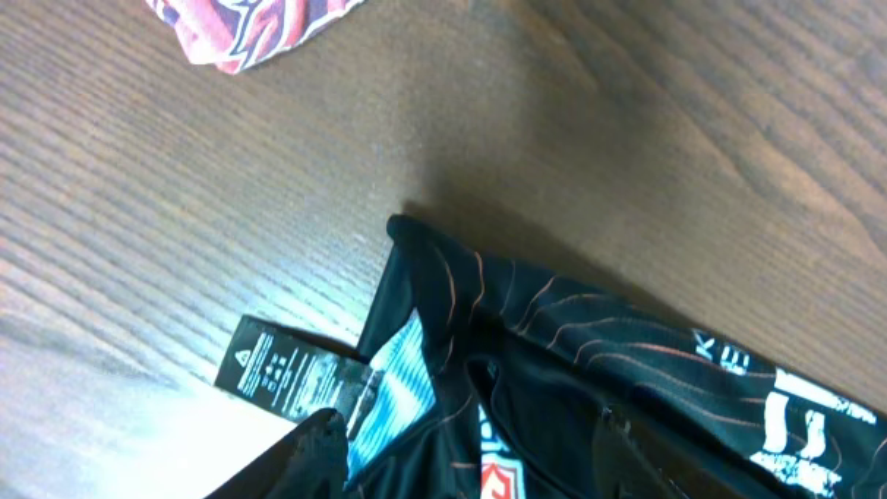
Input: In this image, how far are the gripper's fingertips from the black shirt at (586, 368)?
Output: 10.6 centimeters
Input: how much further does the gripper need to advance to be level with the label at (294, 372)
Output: 7.5 centimeters
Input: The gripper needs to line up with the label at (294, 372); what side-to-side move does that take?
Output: Left 6.8 centimeters
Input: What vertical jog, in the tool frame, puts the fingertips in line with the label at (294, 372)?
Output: Down 4.6 centimeters
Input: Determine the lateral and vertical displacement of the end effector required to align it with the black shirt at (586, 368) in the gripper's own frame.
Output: Right 4.6 centimeters and down 4.8 centimeters
